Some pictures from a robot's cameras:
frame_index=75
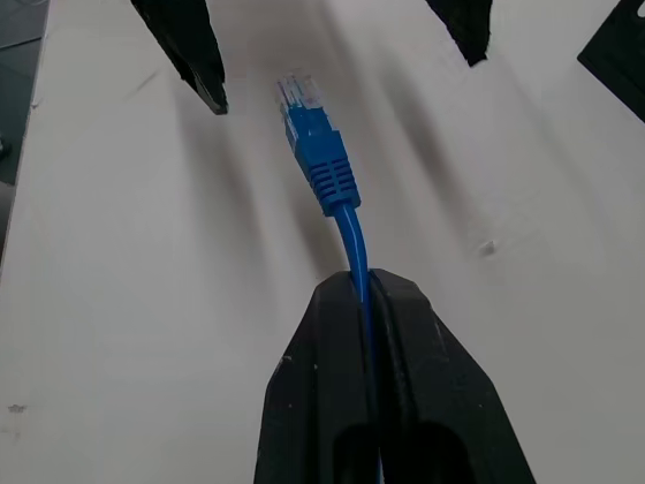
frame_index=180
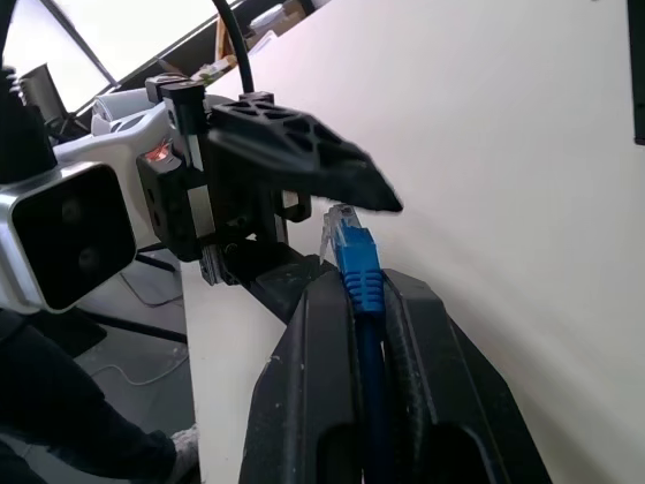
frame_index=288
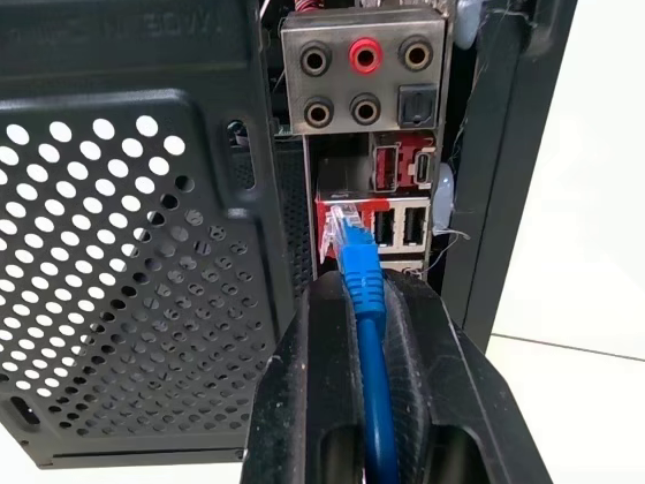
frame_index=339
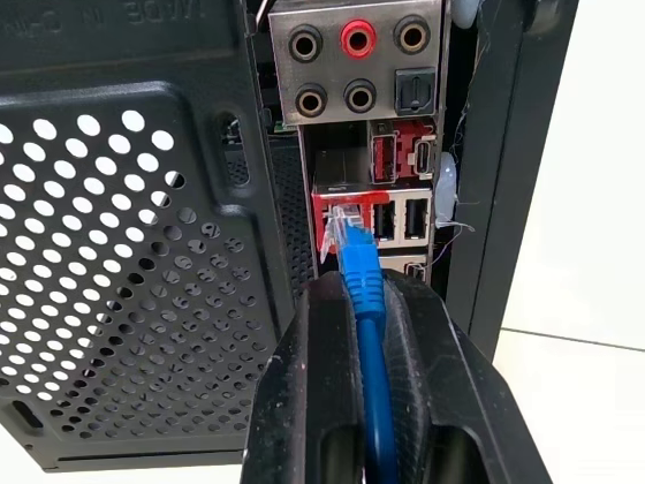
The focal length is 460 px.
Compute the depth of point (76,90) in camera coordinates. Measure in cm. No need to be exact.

~10 cm

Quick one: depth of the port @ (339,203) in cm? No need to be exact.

~12 cm

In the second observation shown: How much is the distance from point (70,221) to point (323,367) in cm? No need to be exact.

~11 cm

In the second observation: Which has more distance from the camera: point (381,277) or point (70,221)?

Point (70,221)

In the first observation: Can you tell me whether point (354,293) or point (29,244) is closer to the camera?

Point (354,293)

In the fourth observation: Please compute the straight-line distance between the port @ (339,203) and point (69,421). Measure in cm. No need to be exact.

~14 cm

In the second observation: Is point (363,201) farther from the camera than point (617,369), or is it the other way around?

Point (617,369)

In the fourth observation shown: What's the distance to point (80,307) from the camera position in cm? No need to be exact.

~13 cm

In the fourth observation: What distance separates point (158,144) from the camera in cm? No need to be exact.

~10 cm

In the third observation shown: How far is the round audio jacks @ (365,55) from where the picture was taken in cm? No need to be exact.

~10 cm

